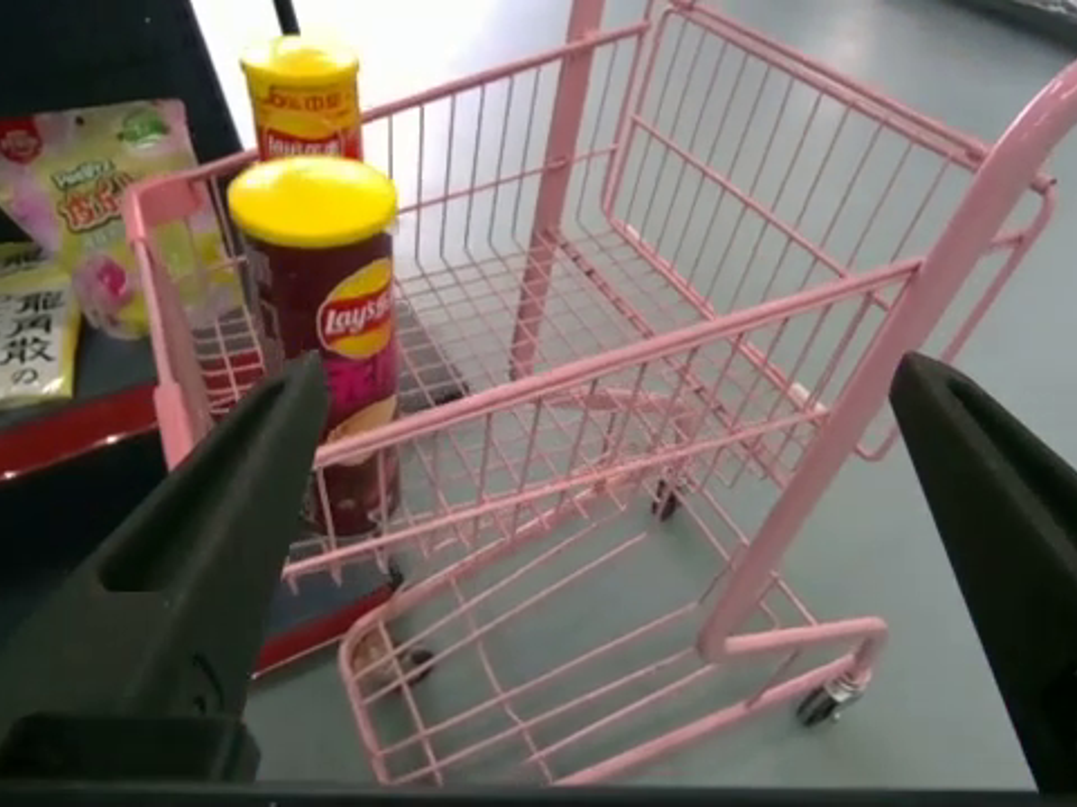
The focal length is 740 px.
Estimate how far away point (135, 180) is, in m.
0.639
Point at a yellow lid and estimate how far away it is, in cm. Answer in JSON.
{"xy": [310, 200], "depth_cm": 29.1}
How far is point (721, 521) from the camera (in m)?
1.140
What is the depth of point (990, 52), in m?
2.557
